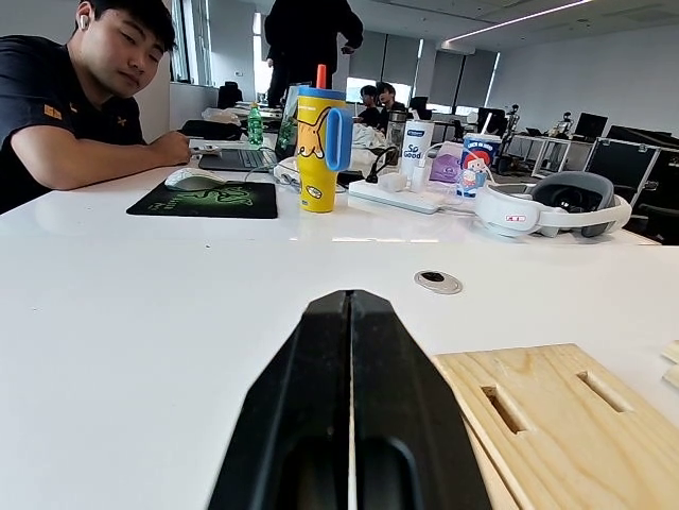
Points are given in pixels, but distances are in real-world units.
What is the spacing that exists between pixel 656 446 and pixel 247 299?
33.0 centimetres

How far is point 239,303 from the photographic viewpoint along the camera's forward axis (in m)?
0.322

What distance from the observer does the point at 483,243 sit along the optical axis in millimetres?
552

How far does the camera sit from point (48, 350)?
9.59 inches

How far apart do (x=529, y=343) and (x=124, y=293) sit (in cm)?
39.7

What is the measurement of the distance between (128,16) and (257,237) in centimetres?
69.1

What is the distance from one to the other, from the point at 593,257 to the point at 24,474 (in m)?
0.705

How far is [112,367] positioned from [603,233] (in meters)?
0.798

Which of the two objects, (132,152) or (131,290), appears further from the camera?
(132,152)

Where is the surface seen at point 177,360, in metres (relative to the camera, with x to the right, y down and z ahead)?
(-0.129, 0.063, 0.247)

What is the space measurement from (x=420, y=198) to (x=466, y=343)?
1.563ft

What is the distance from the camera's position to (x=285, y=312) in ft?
1.036

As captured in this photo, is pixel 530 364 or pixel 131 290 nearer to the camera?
pixel 530 364

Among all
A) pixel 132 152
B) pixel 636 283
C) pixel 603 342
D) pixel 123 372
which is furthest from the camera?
pixel 132 152

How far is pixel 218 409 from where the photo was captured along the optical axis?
212mm

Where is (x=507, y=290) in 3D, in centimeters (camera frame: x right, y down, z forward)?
(20.2, 1.5, 40.3)

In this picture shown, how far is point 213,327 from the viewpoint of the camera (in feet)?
0.936

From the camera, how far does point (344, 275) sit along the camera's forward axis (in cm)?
39.9

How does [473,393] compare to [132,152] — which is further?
[132,152]

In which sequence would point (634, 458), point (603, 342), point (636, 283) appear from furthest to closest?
point (636, 283), point (603, 342), point (634, 458)

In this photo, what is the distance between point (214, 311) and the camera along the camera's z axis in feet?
1.006

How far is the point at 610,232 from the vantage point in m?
0.639

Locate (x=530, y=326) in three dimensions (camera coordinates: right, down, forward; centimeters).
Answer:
(19.1, 5.0, 33.5)
